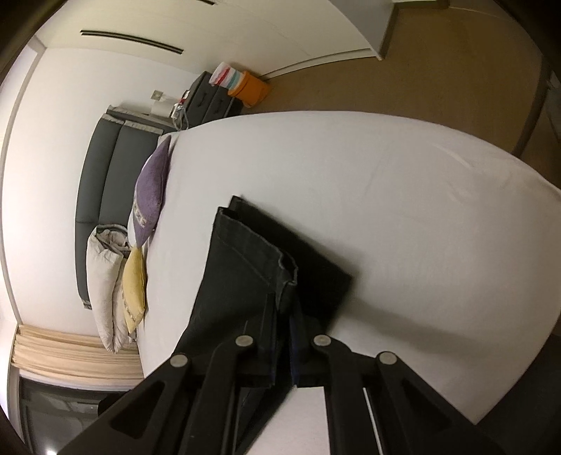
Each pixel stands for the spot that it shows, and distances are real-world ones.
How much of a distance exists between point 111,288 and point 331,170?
6.443 ft

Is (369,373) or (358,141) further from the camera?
(358,141)

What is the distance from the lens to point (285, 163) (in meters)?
0.21

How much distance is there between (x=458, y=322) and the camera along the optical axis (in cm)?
7.7

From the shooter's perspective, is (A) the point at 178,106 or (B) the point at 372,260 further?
(A) the point at 178,106

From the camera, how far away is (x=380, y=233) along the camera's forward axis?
12.4cm

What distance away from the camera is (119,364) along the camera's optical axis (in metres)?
1.58

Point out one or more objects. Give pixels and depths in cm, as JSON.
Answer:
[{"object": "grey headboard", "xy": [102, 182], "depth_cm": 150.4}, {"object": "orange bin", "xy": [249, 89], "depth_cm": 142.8}]

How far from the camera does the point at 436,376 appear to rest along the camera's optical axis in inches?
3.03

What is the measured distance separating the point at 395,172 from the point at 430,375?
0.13 meters

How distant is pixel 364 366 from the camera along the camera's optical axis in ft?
0.22

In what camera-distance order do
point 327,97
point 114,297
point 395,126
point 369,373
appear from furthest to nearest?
point 114,297 > point 327,97 > point 395,126 > point 369,373

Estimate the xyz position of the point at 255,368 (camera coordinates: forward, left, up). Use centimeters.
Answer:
(6.9, 1.0, -4.7)

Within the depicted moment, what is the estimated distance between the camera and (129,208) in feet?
5.73

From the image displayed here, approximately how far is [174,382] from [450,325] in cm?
12.6

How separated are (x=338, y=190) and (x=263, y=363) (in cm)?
12.8

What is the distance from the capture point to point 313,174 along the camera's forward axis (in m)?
0.18

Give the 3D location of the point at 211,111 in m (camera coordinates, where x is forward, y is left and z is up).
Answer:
(1.588, 0.629, 1.157)
